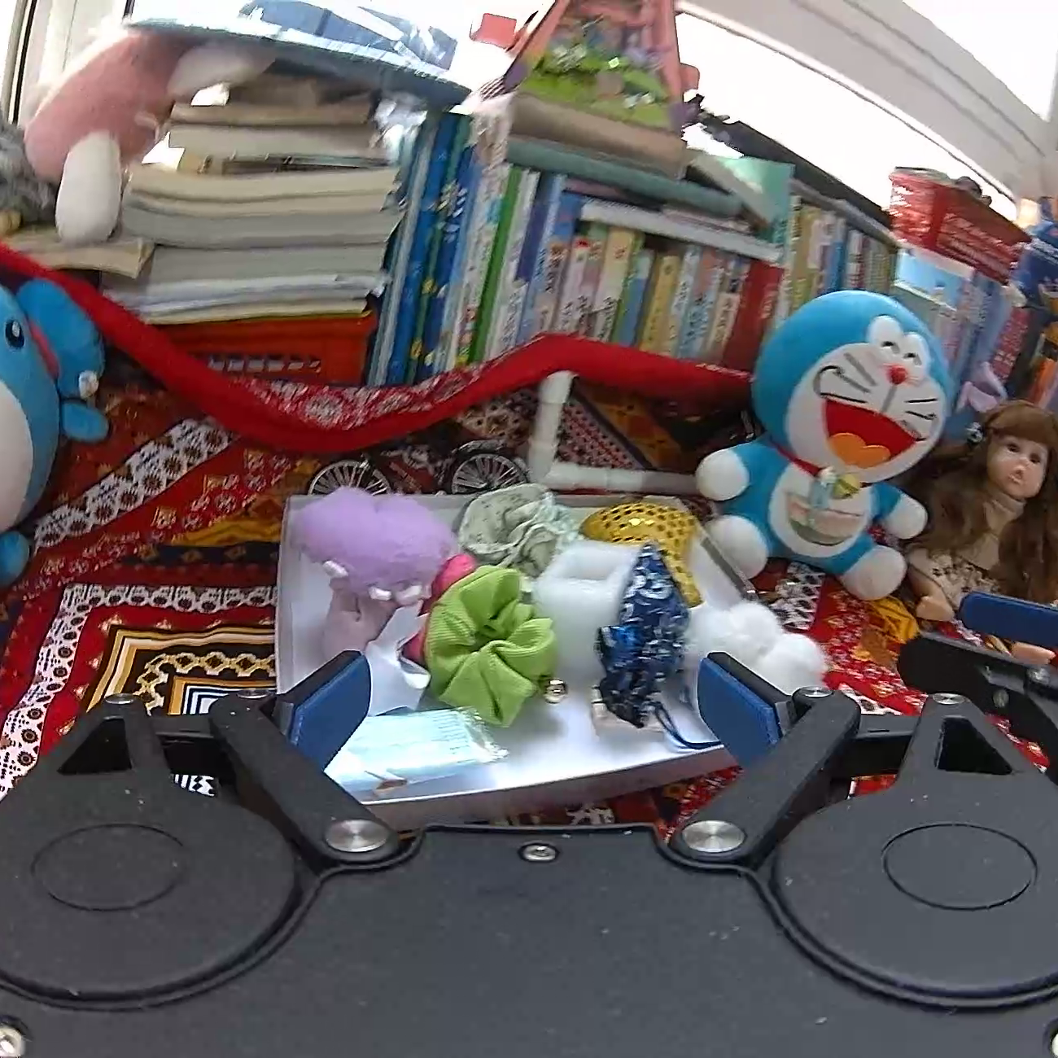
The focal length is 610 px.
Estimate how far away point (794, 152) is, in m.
0.514
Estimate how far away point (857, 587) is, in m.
0.482
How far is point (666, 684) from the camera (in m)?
0.343
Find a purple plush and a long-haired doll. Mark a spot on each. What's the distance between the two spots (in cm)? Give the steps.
Purple plush: at (386, 548), depth ≈ 29.3 cm
Long-haired doll: at (1000, 526), depth ≈ 48.5 cm
Difference in the image plane ≈ 54.2 cm
Depth difference = 48.5 - 29.3 = 19.2 cm
Straight-line distance = √(difference in the image plane² + depth difference²) = √(54.2² + 19.2²) = 57.5 cm
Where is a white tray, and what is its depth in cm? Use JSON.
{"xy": [544, 744], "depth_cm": 30.6}
